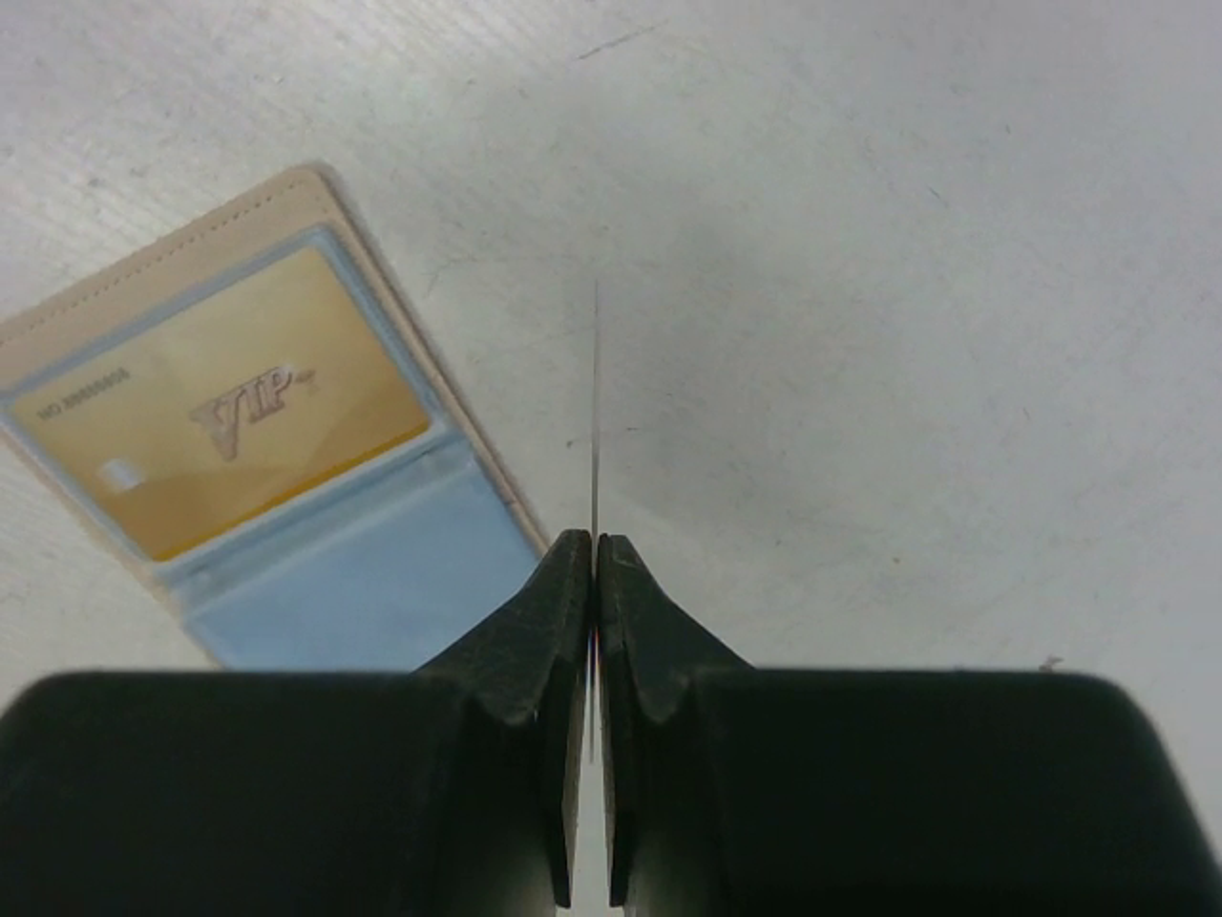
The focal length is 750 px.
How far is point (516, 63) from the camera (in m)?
0.173
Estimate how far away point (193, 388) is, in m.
0.185
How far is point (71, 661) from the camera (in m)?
0.218
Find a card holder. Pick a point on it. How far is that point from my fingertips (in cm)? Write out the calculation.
Where the fingertips would meet: pixel (592, 550), depth ~ 14.9 cm
Card holder: pixel (235, 402), depth ~ 18.7 cm
Ahead = object depth - fingertip depth = 18.7 - 14.9 = 3.8 cm
Right of the fingertips ~ -9.0 cm
Down from the fingertips ~ -3.2 cm
Distance = sqrt(ahead**2 + right**2 + down**2) = sqrt(3.8**2 + (-9.0)**2 + (-3.2)**2) = 10.3 cm
